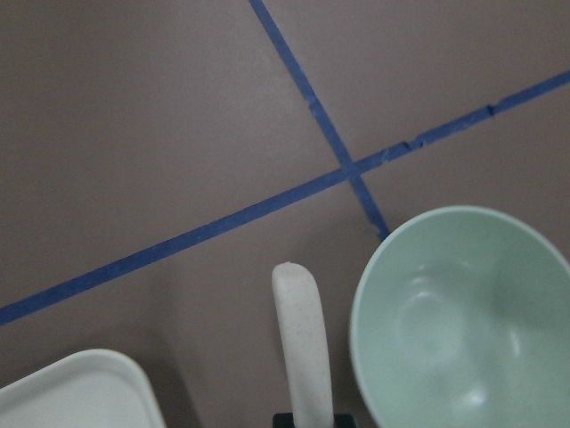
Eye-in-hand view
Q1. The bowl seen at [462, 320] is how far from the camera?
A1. Approx. 11.0 inches.

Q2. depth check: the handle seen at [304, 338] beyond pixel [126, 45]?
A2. No.

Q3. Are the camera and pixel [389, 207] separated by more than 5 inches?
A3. Yes.

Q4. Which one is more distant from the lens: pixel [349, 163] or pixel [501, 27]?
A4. Pixel [501, 27].

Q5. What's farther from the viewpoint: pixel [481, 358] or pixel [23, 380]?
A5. Pixel [481, 358].

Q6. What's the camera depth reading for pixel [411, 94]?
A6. Approx. 13.5 inches.

